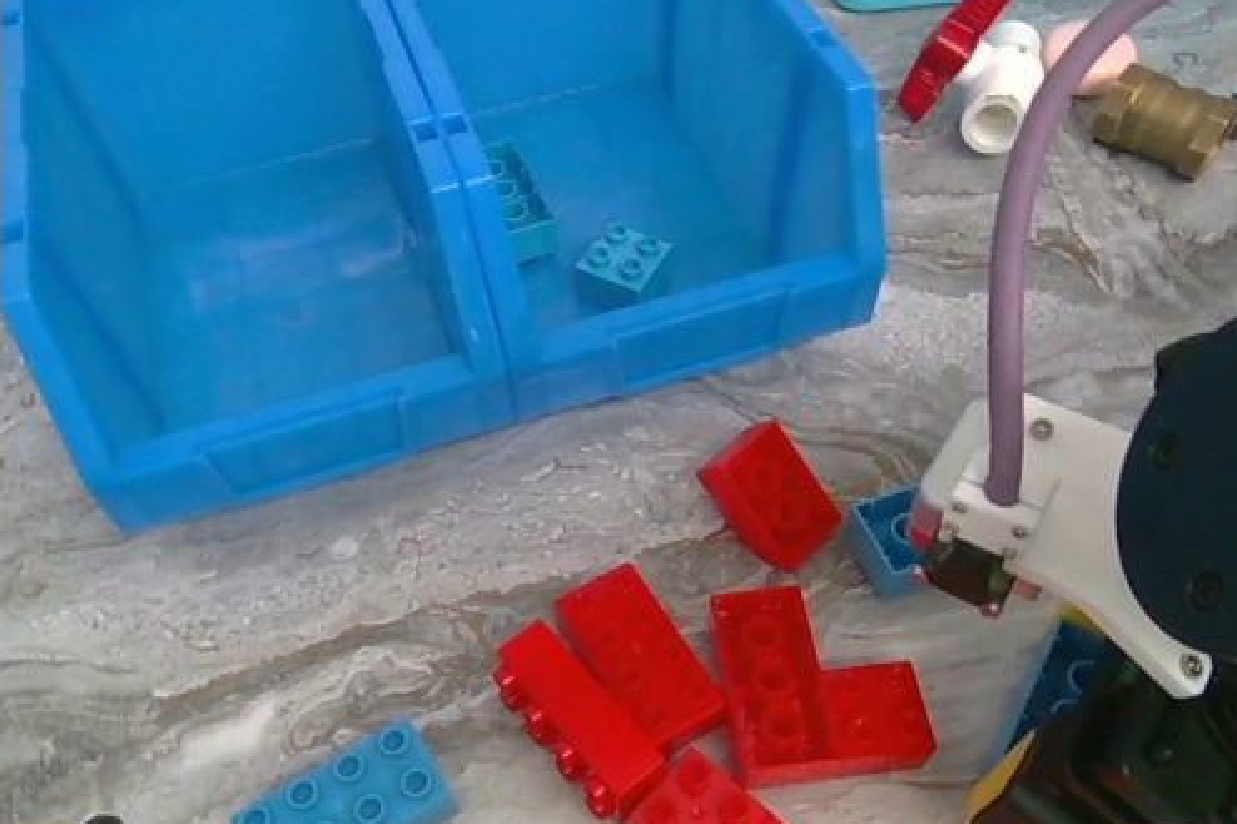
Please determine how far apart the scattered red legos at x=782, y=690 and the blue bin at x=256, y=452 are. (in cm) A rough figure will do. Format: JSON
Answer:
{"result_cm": 20}
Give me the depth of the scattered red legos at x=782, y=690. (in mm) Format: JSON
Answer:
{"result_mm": 323}
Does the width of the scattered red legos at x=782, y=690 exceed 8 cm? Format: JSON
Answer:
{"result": false}
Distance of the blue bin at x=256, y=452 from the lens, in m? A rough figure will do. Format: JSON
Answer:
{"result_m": 0.35}
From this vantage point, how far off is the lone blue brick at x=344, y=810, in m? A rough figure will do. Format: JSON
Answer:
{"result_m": 0.31}
